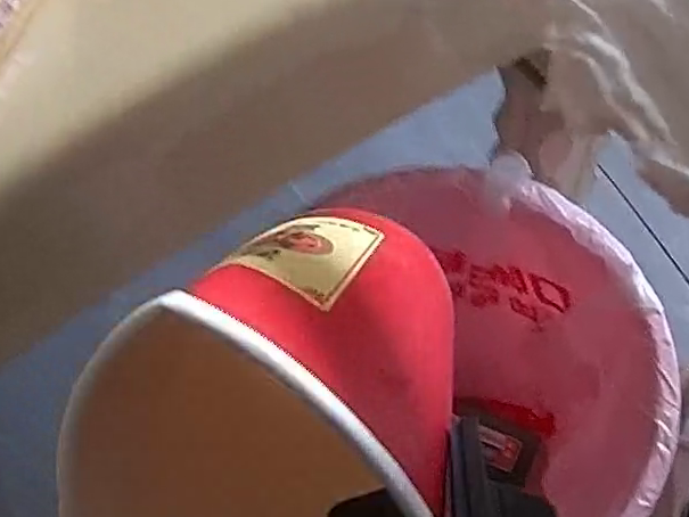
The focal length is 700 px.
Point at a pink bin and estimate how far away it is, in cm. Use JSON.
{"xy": [564, 338], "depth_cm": 48.4}
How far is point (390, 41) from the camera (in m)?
0.25
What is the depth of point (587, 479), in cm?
41.3
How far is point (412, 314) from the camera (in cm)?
11.9
